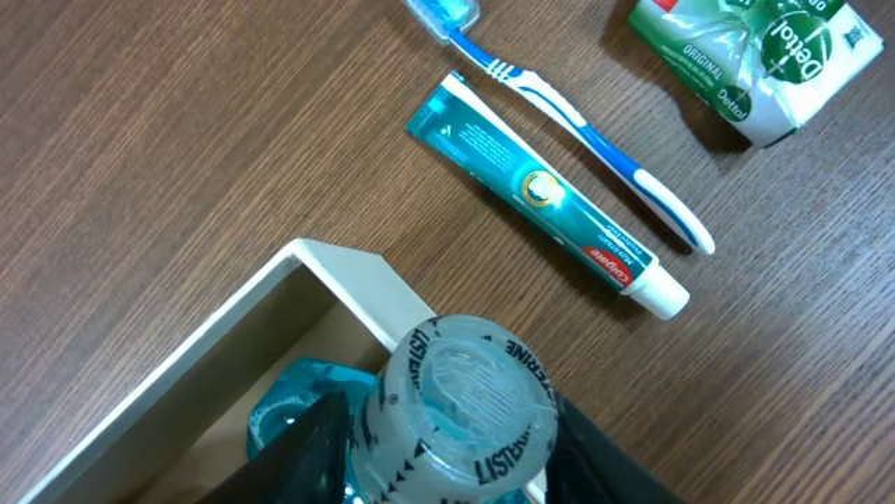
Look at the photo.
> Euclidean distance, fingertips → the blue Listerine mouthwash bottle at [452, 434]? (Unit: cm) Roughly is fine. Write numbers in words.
Three centimetres
